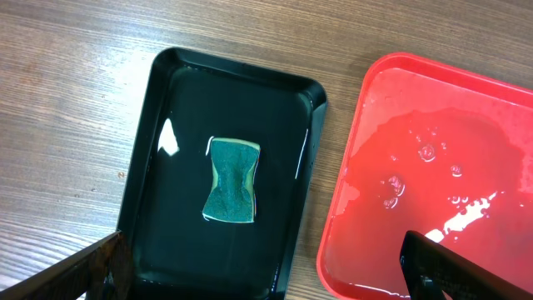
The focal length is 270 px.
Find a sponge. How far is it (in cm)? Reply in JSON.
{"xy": [231, 181], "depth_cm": 29.5}
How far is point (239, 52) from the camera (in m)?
0.325
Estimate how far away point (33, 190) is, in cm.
30.9
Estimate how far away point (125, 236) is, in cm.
29.5
